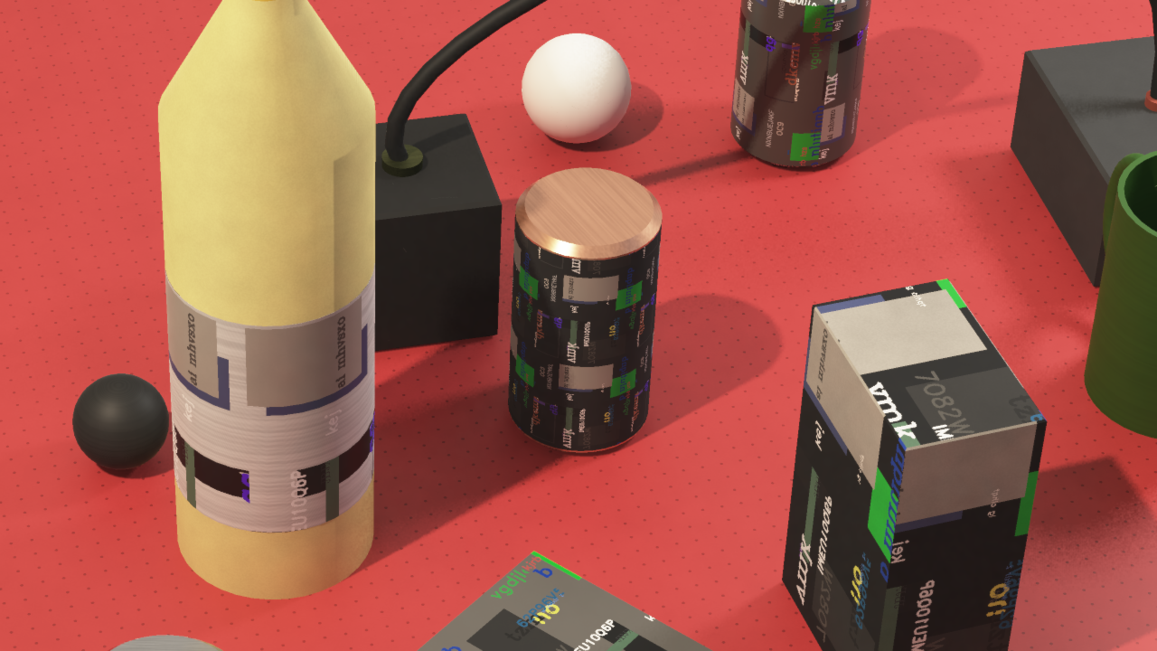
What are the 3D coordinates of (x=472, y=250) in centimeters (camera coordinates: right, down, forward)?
(-5.0, -3.6, 157.8)

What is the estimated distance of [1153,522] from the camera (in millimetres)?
1533

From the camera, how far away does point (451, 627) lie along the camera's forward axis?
1436 mm

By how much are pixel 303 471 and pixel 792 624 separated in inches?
8.94

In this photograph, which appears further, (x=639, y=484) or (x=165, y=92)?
(x=639, y=484)

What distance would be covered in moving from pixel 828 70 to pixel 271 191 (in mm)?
445

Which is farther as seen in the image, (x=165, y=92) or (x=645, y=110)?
(x=645, y=110)

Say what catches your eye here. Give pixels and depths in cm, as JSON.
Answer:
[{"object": "can", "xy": [583, 309], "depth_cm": 149.4}]

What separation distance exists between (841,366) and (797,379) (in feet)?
0.750

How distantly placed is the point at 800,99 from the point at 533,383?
0.256 metres

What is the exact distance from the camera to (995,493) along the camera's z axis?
1357 millimetres

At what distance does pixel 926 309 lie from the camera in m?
1.392

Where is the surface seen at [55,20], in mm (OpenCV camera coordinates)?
(-283, -165, 1811)

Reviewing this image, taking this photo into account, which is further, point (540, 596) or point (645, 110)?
point (645, 110)

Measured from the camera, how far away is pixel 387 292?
5.189ft

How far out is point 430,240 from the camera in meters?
1.569

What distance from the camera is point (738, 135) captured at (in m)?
1.735

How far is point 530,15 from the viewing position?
1.833m
